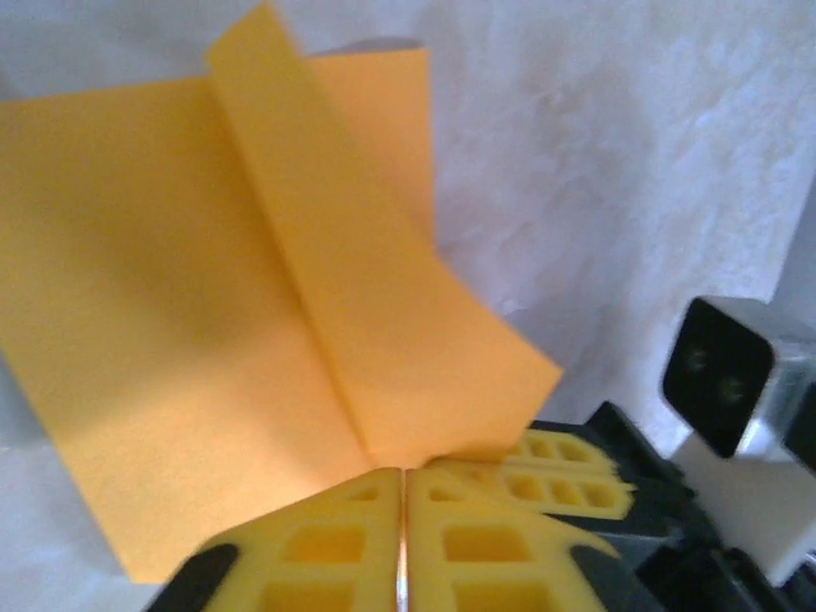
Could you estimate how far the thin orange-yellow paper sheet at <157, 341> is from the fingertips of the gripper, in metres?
The fingertips are 0.057 m from the thin orange-yellow paper sheet at <157, 341>.
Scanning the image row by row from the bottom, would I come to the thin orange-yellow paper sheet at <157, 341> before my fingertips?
No.
